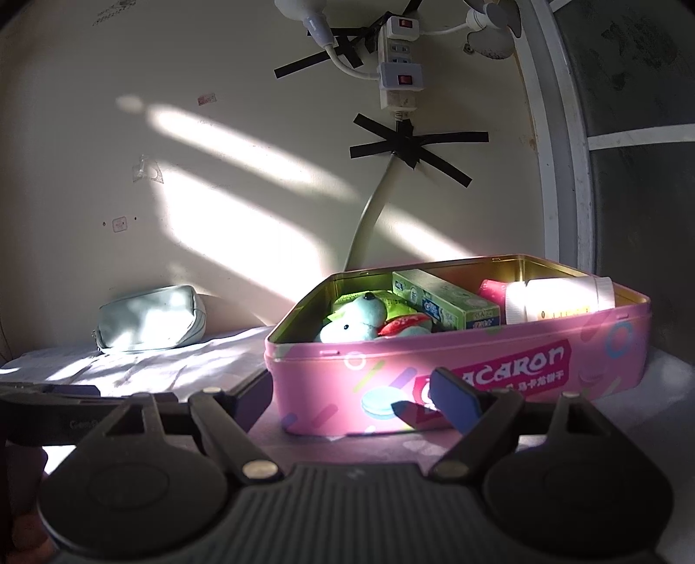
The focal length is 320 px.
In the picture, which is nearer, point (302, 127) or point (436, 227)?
point (302, 127)

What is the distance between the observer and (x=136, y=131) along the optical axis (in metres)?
0.401

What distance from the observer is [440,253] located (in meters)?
0.500

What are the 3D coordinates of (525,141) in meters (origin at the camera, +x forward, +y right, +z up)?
(0.461, 0.297, 0.278)

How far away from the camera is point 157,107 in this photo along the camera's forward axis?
1.295 feet

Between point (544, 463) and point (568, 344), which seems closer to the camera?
point (544, 463)

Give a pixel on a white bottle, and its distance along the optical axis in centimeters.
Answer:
(560, 300), 23.4 centimeters

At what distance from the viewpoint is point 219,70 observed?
0.392 m

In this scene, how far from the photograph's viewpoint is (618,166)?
33.4cm

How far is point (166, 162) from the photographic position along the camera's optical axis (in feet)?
1.390

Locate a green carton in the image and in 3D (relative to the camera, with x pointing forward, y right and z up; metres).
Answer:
[443,300], at (0.298, 0.083, 0.000)

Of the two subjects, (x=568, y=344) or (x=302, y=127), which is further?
(x=302, y=127)

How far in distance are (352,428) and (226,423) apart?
14.4cm

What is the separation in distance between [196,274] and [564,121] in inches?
26.47

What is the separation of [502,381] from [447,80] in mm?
480

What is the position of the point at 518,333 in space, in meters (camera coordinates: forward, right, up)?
(0.177, 0.098, -0.020)

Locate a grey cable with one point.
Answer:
[369,213]

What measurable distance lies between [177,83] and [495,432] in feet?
1.988

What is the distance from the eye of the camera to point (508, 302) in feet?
0.873

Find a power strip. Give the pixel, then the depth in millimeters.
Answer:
(398, 57), 377 millimeters

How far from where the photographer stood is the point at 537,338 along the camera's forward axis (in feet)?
0.577
